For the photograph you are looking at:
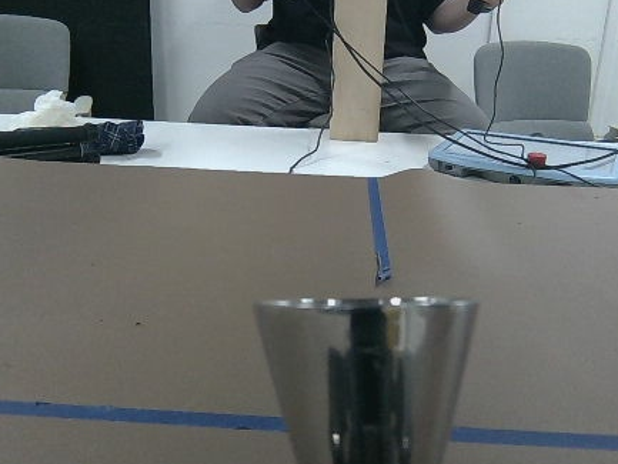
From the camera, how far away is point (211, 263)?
18.19 inches

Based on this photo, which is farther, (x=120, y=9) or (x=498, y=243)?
(x=120, y=9)

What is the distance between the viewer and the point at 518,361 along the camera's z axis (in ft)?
1.17

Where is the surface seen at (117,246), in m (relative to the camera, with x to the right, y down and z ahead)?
(-0.138, 0.010, 0.483)

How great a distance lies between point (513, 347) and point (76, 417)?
0.23 meters

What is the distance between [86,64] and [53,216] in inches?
78.79

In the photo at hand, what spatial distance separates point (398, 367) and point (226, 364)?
0.23 m

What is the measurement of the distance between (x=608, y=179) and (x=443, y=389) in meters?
0.94

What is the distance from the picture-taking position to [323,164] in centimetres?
109.7

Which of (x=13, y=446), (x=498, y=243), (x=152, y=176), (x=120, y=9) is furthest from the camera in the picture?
(x=120, y=9)

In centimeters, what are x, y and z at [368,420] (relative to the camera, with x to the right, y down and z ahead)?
(1.1, 3.5, 12.4)

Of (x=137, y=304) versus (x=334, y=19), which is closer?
(x=137, y=304)

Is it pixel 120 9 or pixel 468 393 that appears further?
pixel 120 9

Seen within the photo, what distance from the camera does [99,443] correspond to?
287 millimetres

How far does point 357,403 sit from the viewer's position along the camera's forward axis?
12.5 centimetres

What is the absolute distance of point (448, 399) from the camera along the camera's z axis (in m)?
0.13

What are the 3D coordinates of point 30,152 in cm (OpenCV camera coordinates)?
(-40.3, -11.6, 96.5)

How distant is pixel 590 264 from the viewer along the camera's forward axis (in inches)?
18.93

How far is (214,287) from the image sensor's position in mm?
427

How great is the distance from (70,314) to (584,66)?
2.08 meters

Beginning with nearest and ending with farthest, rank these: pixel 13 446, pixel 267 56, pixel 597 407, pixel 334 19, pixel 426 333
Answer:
pixel 426 333, pixel 13 446, pixel 597 407, pixel 334 19, pixel 267 56

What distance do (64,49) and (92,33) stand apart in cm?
11.8

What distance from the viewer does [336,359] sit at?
4.99 inches
